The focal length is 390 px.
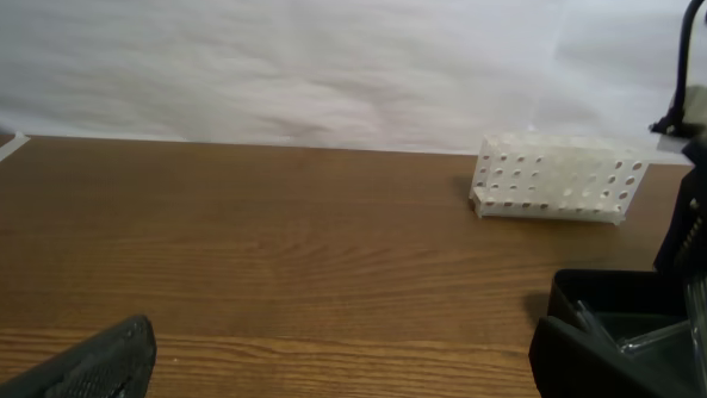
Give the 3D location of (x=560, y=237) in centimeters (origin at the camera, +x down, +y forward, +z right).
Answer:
(4.5, 45.2, 24.0)

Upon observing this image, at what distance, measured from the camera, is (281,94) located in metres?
0.59

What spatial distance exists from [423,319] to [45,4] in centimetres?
65.1

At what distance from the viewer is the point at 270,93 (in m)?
0.59

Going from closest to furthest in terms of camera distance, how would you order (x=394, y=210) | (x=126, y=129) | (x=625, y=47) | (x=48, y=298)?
(x=48, y=298), (x=394, y=210), (x=625, y=47), (x=126, y=129)

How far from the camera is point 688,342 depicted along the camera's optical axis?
1.065ft

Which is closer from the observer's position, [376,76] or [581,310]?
[581,310]

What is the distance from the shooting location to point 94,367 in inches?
2.89

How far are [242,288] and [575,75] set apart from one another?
1.821 feet

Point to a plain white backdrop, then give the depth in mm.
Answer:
(265, 54), 562 mm

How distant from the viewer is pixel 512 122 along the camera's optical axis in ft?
2.02

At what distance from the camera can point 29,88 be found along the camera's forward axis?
0.59 meters

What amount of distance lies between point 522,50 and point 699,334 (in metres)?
0.42

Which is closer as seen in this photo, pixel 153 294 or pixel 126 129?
pixel 153 294

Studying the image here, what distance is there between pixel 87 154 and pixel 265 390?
0.50 m

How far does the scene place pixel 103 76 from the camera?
577 mm

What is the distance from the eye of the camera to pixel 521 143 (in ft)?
1.48

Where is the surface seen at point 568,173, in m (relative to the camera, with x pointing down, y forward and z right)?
(-0.030, 0.454, 0.249)
